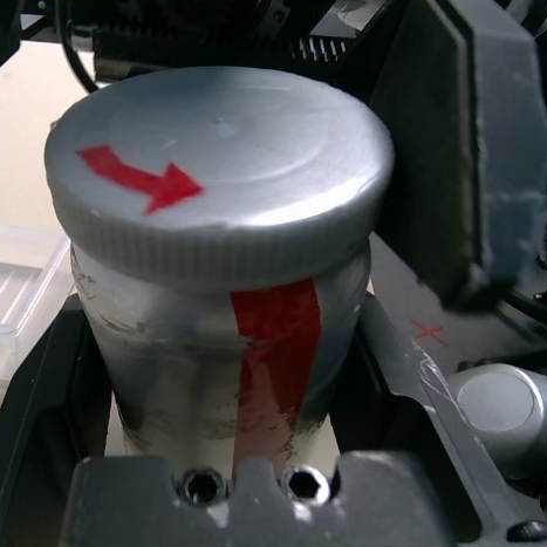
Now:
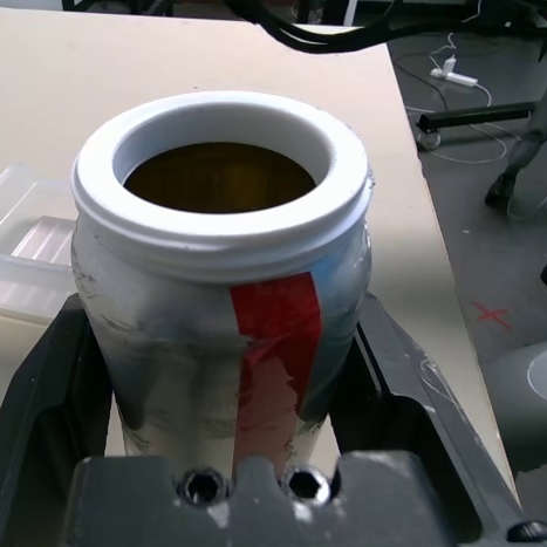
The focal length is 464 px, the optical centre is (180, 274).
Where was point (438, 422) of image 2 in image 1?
on the gripper
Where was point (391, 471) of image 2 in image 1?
on the gripper
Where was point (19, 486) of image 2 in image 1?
on the gripper
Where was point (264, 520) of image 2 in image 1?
on the gripper
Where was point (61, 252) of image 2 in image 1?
out of view
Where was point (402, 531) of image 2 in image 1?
on the gripper
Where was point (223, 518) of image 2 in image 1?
on the gripper
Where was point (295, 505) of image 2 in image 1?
on the gripper
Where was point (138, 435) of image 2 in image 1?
on the gripper
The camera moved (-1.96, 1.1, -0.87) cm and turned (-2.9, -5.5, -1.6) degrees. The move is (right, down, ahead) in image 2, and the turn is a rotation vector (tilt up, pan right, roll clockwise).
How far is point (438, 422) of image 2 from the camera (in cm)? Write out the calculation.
Same point in image 1: it moves with the camera, so can't triangulate
Depth by eye ≈ 7.1 cm
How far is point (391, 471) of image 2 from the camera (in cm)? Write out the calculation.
Same point in image 1: it moves with the camera, so can't triangulate
Depth by eye ≈ 6.0 cm
